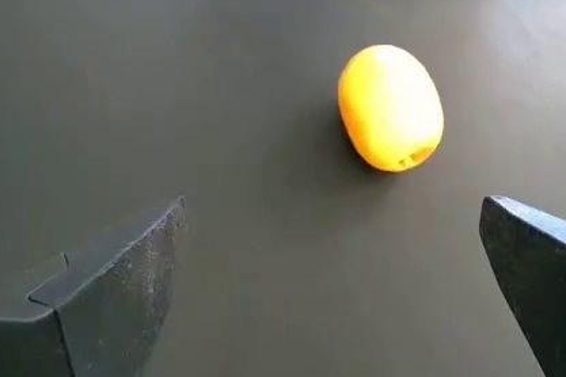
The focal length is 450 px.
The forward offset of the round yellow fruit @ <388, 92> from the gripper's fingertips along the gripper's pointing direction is 15 cm.
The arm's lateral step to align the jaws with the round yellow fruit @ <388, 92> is 4 cm to the right.
